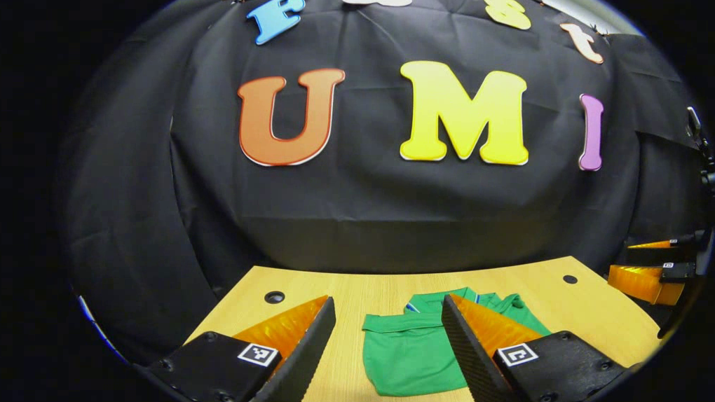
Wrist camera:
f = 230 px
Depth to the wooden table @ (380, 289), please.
Approximately 50.2 centimeters.

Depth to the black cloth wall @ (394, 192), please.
Approximately 52.3 centimeters.

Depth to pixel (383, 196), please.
Approximately 53.0 centimeters.

